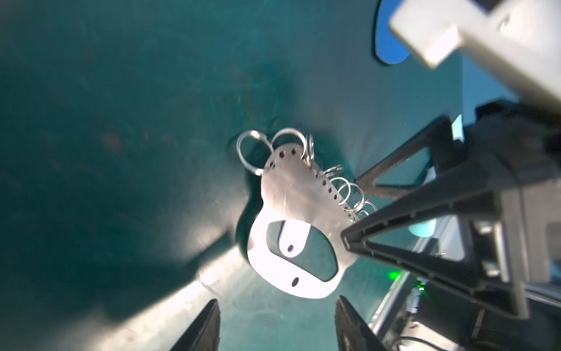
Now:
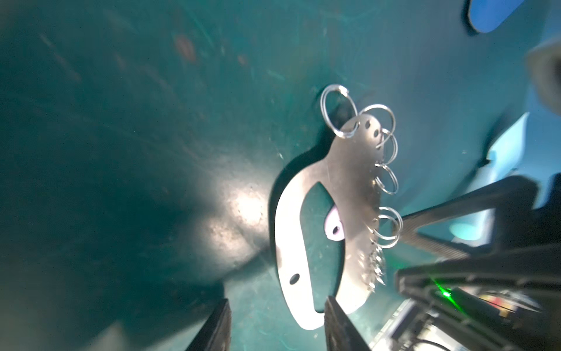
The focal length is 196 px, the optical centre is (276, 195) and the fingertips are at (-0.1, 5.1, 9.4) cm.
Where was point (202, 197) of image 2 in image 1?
[147, 252]
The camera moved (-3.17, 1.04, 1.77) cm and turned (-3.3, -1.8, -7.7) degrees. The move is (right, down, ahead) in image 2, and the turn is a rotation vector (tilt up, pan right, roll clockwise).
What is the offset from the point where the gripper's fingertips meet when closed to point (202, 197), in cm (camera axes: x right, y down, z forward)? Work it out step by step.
In image 1: (147, 252)
Lens distortion: small
Without the rotation = (147, 252) rotated by (3.3, 1.8, 7.7) degrees = (152, 222)
Parallax in x = 152 − 202 = -50 px
Pixels from centre = 152 − 276 = -124 px
Depth = (focal length × move right − pixels from centre × move ahead) ÷ parallax = (196 × (-3.17) − (-124) × 1.77) ÷ (-50) = (-621.32 − (-219.48)) ÷ (-50) = -401.84 ÷ (-50) = 8.0 cm
Right of the camera = (x − centre x) × depth ÷ focal length = (202 − 276) × 8.0 ÷ 196 = -3.0 cm
Down from the camera = (y − centre y) × depth ÷ focal length = (197 − 195) × 8.0 ÷ 196 = 0.1 cm
From the fingertips = (right, down, depth) − fingertips = (-3.0, 0.1, 8.0) − (-0.1, 5.1, 9.4) = (-2.9, -5.0, -1.4) cm
Would closing now pinch that exact spot? no
